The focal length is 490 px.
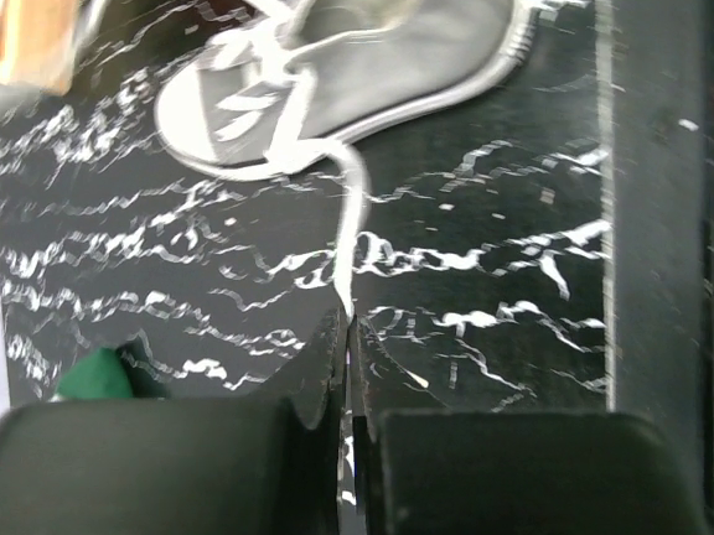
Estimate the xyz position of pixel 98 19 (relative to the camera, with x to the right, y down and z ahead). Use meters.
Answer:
(-0.241, -0.232, 0.445)

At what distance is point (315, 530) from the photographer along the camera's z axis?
68 millimetres

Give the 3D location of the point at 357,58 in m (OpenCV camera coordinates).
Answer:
(0.000, -0.109, 0.251)

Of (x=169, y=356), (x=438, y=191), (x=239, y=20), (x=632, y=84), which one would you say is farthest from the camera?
(x=169, y=356)

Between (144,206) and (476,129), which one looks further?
(144,206)

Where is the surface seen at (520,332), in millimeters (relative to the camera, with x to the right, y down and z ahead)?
(86, 34, 254)

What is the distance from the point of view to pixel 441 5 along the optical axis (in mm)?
205

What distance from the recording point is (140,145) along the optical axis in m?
0.42

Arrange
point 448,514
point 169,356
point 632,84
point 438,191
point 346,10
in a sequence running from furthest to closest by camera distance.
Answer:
point 169,356
point 438,191
point 346,10
point 632,84
point 448,514

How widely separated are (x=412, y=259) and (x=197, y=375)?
0.742ft

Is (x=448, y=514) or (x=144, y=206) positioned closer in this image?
(x=448, y=514)

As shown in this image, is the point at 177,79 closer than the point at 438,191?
No

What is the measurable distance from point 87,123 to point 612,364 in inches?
19.37

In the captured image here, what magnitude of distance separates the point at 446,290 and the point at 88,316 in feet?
1.31

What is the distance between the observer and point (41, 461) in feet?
0.10

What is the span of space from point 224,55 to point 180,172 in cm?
14.7

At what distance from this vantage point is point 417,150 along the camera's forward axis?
278 millimetres

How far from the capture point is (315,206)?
12.67 inches

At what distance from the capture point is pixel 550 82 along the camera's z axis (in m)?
0.23

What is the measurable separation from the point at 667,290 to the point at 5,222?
0.69m

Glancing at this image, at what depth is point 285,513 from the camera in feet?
0.14

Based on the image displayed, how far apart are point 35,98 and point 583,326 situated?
0.59 meters

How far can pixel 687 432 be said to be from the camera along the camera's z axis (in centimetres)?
21.9
